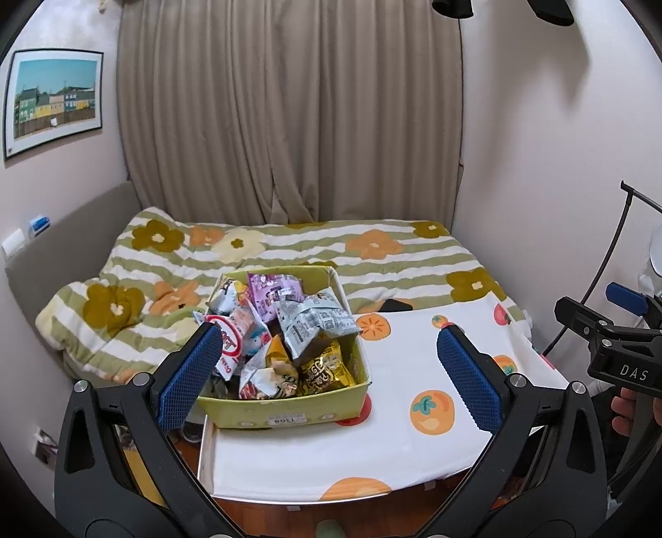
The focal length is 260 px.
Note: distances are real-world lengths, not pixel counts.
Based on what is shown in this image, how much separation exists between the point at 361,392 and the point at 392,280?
847 millimetres

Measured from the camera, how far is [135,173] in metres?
1.290

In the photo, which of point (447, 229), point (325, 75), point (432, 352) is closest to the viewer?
point (432, 352)

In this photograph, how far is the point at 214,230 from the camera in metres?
1.479

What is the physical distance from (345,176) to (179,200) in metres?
1.134

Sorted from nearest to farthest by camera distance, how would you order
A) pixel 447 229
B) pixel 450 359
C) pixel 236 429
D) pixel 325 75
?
1. pixel 450 359
2. pixel 236 429
3. pixel 325 75
4. pixel 447 229

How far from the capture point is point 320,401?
1.096 feet

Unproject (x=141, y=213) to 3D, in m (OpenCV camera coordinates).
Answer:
(-1.207, -0.268, 1.288)

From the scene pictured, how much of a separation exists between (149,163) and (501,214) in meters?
2.211

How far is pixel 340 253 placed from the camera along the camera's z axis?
1365 millimetres

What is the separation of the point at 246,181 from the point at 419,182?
112.8 cm

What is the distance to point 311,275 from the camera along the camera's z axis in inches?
24.27

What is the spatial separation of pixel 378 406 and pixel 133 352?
858mm

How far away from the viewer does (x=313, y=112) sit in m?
1.292

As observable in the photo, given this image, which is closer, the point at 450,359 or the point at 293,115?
the point at 450,359

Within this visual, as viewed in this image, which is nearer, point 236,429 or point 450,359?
point 450,359

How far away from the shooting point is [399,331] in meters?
0.608

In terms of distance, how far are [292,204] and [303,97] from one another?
0.653 metres

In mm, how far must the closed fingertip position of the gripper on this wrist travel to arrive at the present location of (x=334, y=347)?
319

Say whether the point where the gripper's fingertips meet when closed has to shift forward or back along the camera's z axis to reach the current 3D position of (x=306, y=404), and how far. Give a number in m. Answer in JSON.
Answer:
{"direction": "forward", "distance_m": 0.199}

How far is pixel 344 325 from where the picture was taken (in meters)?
0.416

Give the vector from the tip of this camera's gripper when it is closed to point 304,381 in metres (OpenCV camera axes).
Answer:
(-0.046, 0.185, 0.274)

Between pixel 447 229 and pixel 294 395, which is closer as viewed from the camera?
pixel 294 395

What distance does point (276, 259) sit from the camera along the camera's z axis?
129.1 cm

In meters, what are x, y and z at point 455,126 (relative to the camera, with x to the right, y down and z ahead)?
(0.796, -0.819, 1.338)

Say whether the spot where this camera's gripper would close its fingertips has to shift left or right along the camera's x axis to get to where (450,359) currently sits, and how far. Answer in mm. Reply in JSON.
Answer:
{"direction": "right", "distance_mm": 58}

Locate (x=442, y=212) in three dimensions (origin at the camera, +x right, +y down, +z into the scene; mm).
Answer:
(800, -308, 1698)
